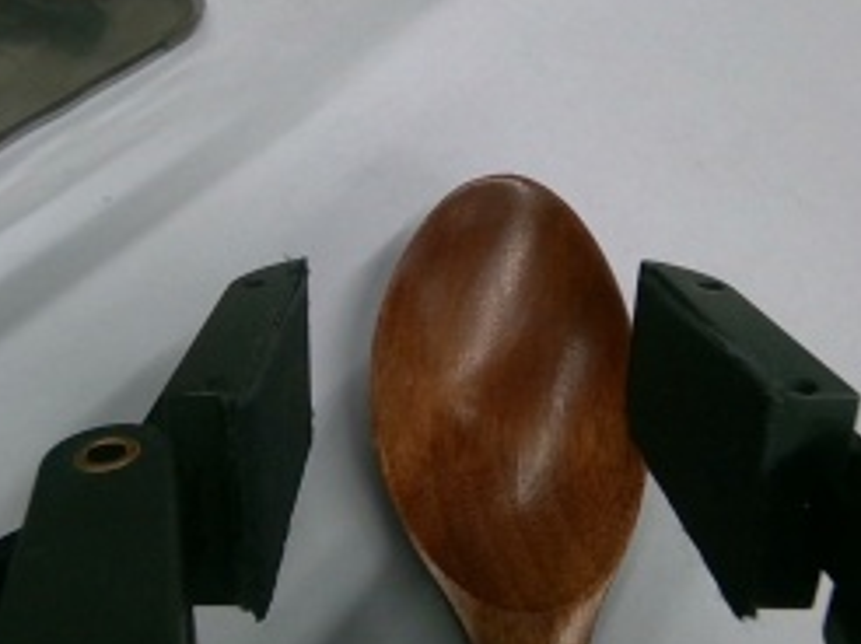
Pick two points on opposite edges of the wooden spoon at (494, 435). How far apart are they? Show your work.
Real span: about 3.1 cm
Endpoints: (380, 447), (624, 423)
Apparent span = sqrt((624 - 380)^2 + (447 - 423)^2) = 245 px
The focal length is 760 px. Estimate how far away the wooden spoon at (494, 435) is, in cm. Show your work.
Distance = focal length * real span / apparent span = 760 * 3.1 / 245 = 9.6 cm
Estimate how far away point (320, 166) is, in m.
0.15
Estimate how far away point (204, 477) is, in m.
0.07
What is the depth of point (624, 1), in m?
0.19
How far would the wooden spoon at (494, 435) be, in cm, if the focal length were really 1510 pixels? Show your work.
Distance = focal length * real span / apparent span = 1510 * 3.1 / 245 = 19.1 cm
